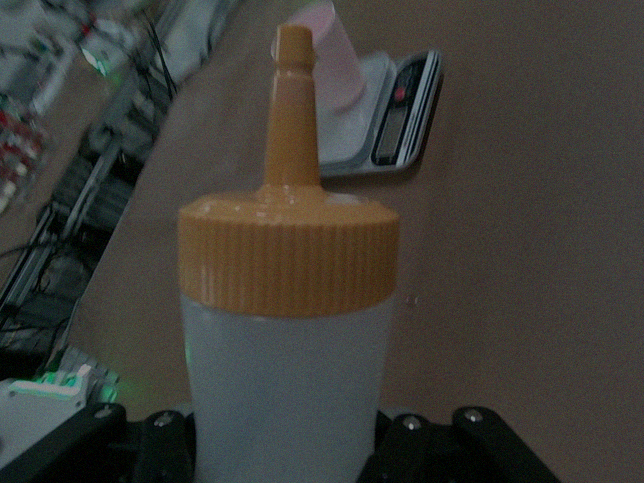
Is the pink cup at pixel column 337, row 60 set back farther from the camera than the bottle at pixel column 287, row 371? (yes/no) yes
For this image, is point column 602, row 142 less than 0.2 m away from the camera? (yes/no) no
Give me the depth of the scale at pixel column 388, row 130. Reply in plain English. Approximately 0.395 m.
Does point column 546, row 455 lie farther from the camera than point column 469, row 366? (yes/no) no
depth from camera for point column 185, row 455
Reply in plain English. Estimated at 0.090 m.
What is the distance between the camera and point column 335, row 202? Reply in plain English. Around 0.080 m.
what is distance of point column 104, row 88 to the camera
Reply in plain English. Point column 104, row 88 sits about 1.491 m away.
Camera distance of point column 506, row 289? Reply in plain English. About 0.283 m.
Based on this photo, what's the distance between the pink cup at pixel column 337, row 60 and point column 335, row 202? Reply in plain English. Around 0.352 m.
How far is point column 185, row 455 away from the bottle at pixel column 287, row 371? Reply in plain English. The distance is about 0.038 m.
